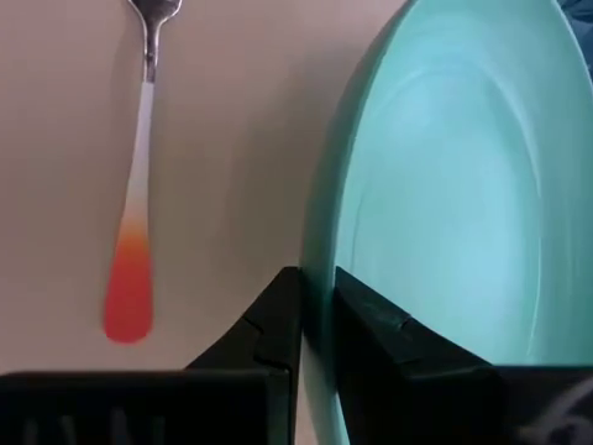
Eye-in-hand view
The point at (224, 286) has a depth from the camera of 19 centimeters.
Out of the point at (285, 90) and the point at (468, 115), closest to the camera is the point at (468, 115).
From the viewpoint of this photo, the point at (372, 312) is 8 centimeters away.
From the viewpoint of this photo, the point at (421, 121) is 16 centimeters away.
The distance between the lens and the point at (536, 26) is 17 centimeters.
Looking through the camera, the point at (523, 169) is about 19 centimeters away.
